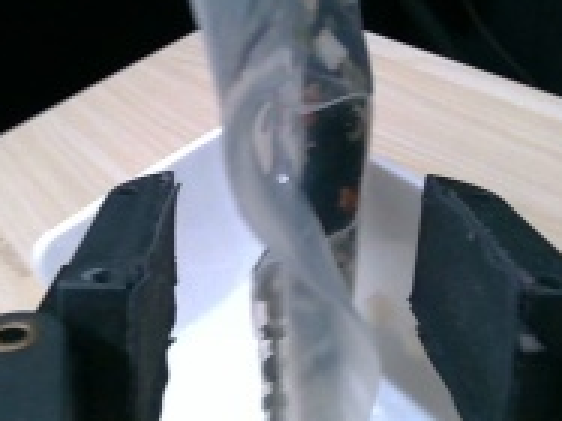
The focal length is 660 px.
| the spot at pixel column 470, row 242 or the spot at pixel column 404, row 91 farther away | the spot at pixel column 404, row 91 |
| camera-to-spot at pixel column 106, row 112 distance | 48.8 cm |
| camera-to-spot at pixel column 440, row 257 distance | 9.3 cm |
| the spot at pixel column 404, row 380 camera distance | 28.2 cm |
